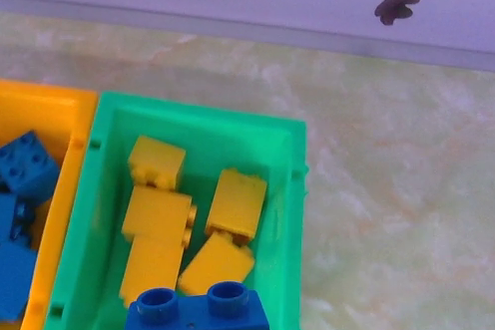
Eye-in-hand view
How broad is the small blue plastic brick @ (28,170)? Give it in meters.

Somewhere near 0.032 meters.

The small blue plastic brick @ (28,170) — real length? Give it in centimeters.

It measures roughly 4.5 centimeters.

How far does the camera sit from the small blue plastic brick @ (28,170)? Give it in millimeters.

Looks like 246 millimeters.

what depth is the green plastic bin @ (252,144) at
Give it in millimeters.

Depth: 236 millimeters.

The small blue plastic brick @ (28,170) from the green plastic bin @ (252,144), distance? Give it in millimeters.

The distance is about 142 millimeters.

